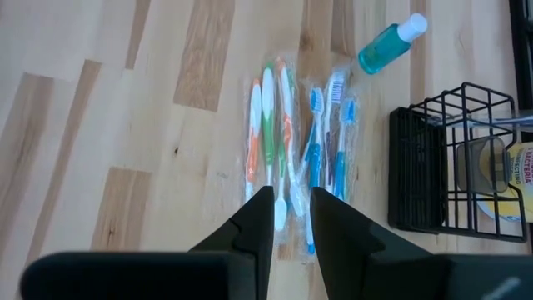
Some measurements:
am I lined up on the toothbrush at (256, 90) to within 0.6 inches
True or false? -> false
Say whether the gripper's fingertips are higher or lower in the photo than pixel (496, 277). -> higher
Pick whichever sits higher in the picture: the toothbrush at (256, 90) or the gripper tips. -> the toothbrush at (256, 90)
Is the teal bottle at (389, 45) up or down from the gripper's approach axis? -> up
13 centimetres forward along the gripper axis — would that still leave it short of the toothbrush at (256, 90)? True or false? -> true
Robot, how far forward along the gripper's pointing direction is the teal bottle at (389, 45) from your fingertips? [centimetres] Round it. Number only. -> 25
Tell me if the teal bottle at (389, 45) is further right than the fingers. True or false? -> true
